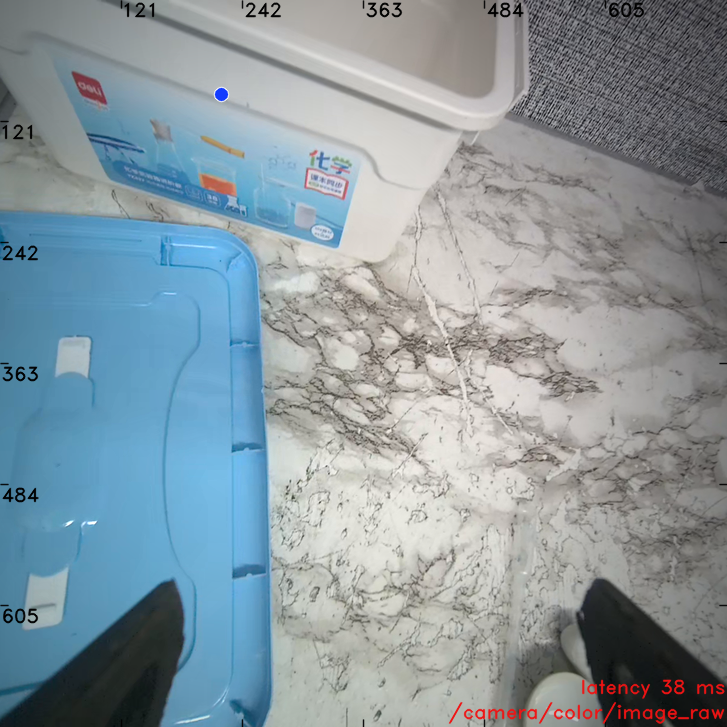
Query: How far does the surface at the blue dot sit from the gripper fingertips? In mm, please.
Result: Around 258 millimeters
